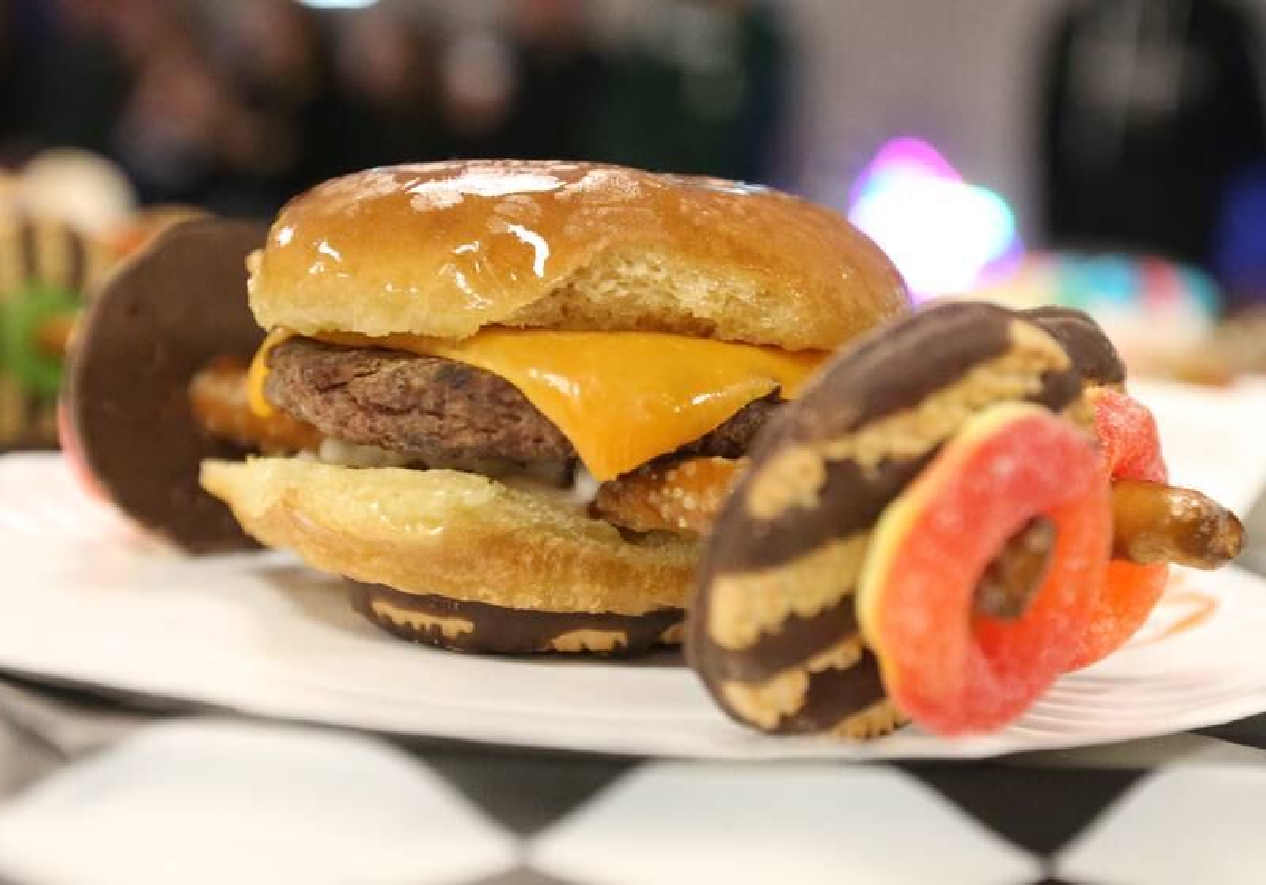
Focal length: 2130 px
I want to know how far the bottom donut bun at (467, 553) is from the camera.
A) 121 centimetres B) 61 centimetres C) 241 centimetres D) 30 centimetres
D)
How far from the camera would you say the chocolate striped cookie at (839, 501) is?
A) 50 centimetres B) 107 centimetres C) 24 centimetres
C)
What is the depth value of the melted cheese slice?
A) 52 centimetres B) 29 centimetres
B)
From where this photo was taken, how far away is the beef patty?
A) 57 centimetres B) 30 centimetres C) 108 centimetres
B)
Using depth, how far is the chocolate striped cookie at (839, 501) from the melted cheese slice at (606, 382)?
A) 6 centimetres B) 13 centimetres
A)
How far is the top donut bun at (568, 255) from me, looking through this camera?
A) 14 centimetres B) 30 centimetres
B)
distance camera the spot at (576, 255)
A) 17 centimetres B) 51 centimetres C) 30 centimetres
C)
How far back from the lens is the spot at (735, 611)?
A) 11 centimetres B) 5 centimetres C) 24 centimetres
C)
